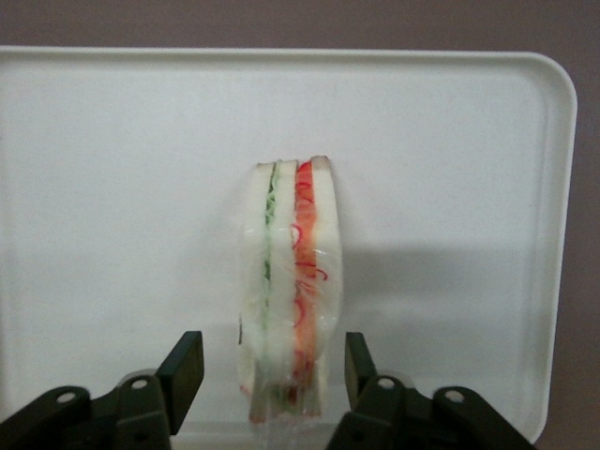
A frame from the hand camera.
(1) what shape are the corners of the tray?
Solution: the corner you can see is rounded.
(2) quick check: pixel (38, 232) or the sandwich at pixel (288, 280) closer to cam?
Solution: the sandwich at pixel (288, 280)
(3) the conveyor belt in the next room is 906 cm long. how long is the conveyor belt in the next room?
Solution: the conveyor belt is 906 cm long.
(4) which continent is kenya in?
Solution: kenya is in africa.
(5) Which is further off, pixel (146, 427) or pixel (495, 292)?
Solution: pixel (495, 292)
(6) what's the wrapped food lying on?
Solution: a white tray
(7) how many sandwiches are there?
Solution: just one
(8) How far back from the lens is pixel (286, 308)? Spell it out.
Solution: seven inches
(9) From the camera, how far is pixel (15, 286)? Spell it out.
Solution: ten inches
